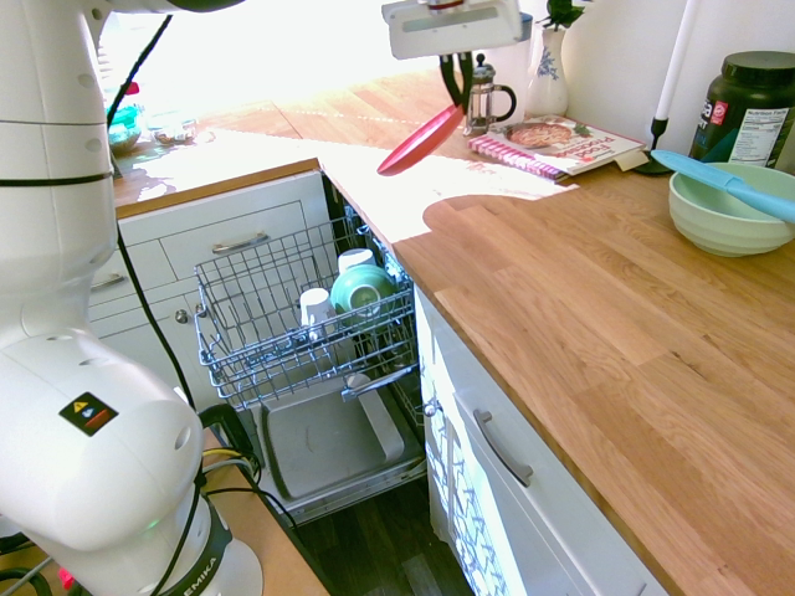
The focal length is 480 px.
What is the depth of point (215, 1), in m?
0.282
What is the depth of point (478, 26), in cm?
69.2
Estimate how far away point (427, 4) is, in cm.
70.1
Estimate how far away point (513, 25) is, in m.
0.676
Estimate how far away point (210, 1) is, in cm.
28.1
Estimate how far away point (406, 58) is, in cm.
75.4
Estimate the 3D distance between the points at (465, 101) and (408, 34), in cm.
13.3
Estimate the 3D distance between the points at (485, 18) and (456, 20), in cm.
4.2
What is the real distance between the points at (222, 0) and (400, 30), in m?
0.513
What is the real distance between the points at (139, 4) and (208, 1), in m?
0.055
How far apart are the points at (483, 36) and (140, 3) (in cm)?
52.9
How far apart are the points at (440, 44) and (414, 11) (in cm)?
5.8
